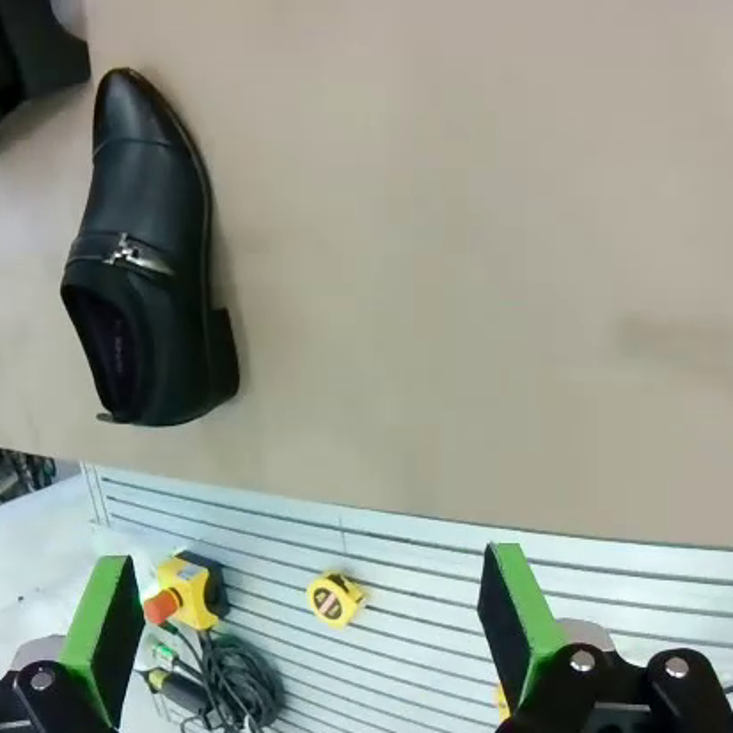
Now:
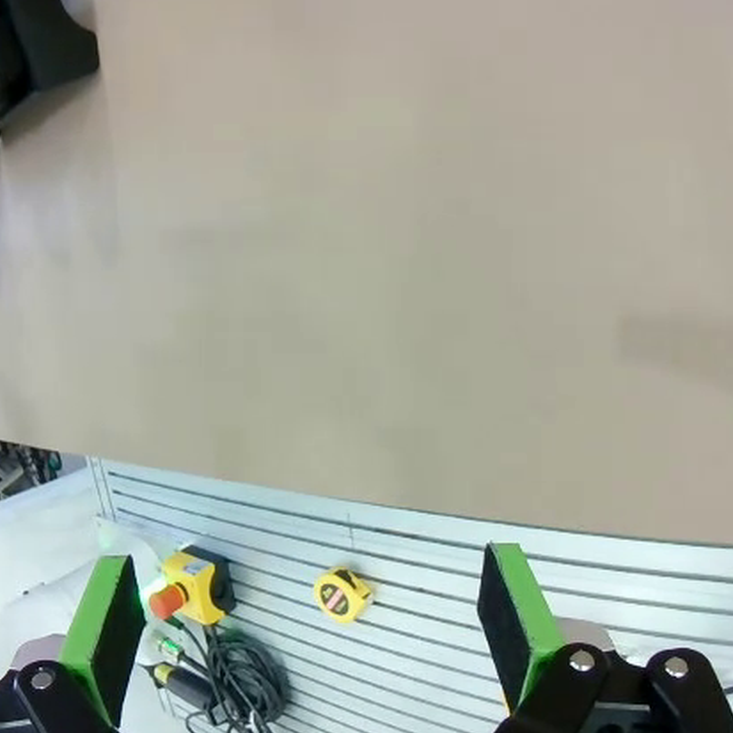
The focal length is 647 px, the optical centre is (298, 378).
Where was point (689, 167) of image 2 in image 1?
[675, 172]
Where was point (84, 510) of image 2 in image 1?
[78, 516]
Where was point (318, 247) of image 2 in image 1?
[308, 254]
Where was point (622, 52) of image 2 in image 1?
[608, 58]
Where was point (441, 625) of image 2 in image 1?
[434, 629]
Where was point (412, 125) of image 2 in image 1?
[400, 132]
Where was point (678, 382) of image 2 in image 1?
[666, 385]
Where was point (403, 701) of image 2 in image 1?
[397, 705]
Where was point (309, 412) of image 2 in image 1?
[300, 418]
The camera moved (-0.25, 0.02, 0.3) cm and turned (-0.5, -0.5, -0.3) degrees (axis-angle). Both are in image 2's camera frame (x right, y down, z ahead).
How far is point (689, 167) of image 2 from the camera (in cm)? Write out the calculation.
In image 1: (675, 172)
Lens distortion: too large to triangulate
Depth ≈ 25.3 cm
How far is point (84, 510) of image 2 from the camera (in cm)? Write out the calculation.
In image 1: (78, 516)
Lens distortion: too large to triangulate
Depth ≈ 203.9 cm
